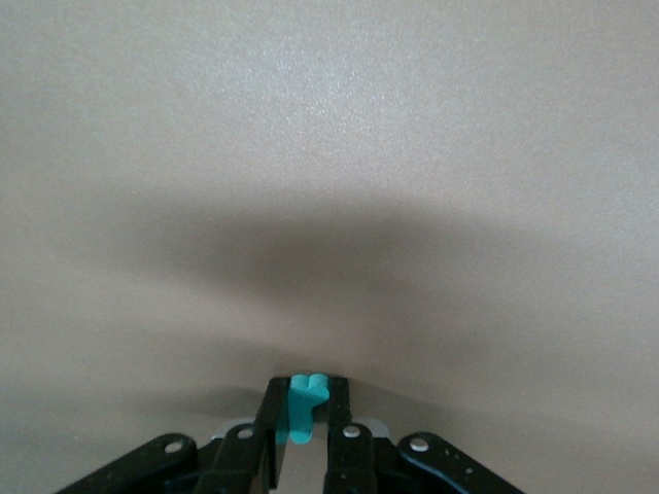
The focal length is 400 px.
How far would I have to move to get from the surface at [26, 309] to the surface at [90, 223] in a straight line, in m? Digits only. 0.043
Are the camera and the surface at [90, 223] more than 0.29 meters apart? Nope.
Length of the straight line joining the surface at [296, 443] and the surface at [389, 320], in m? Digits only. 0.059
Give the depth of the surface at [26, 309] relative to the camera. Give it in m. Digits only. 0.149
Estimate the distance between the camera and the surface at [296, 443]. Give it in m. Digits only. 0.152
